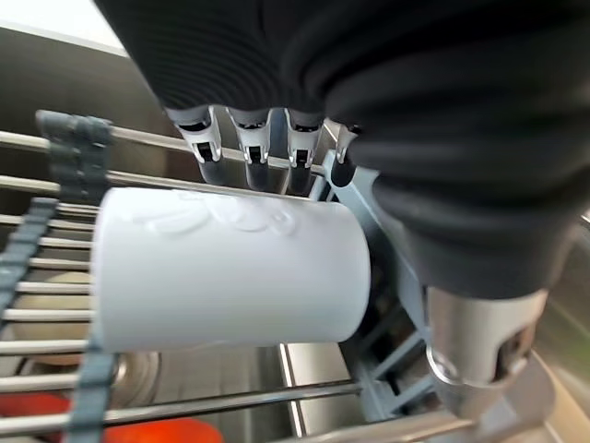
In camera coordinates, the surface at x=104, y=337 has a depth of 10.8 cm.
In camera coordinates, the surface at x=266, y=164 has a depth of 15.8 cm.
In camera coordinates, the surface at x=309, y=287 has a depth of 12.5 cm.
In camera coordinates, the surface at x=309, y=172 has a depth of 15.8 cm.
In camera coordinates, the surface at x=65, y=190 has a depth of 18.9 cm.
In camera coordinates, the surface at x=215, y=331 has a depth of 11.9 cm.
